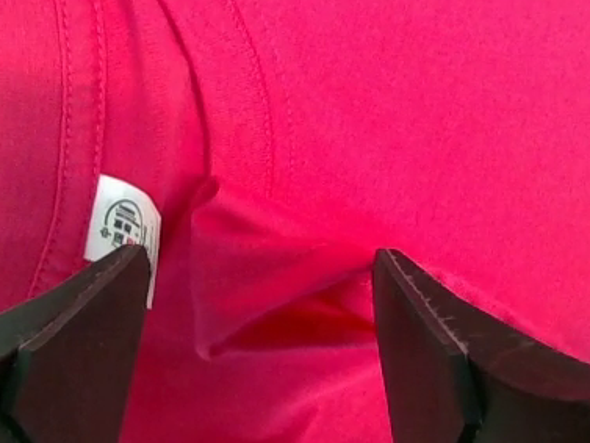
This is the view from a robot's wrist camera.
<question>Depth reading at the spot at (x=518, y=102) in centimetres?</question>
<answer>19.6</answer>
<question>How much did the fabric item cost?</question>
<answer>Can't tell from the photo.</answer>
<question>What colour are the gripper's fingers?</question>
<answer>The gripper's fingers are black or dark grey.</answer>
<question>For the log: distance between the spot at (x=11, y=321) and the spot at (x=273, y=312) in centimetres?</question>
<answer>10.0</answer>
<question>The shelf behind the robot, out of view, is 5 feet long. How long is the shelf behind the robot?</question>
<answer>The shelf behind the robot is 5 feet long.</answer>
<question>Of the spot at (x=57, y=46) and the spot at (x=470, y=5), which lies nearer to the camera?</question>
<answer>spot at (x=57, y=46)</answer>
<question>depth from camera for the white tag at (x=122, y=226)
(in centimetres)</question>
<answer>16.7</answer>
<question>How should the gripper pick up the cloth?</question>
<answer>Pinch a raised fold gently.</answer>
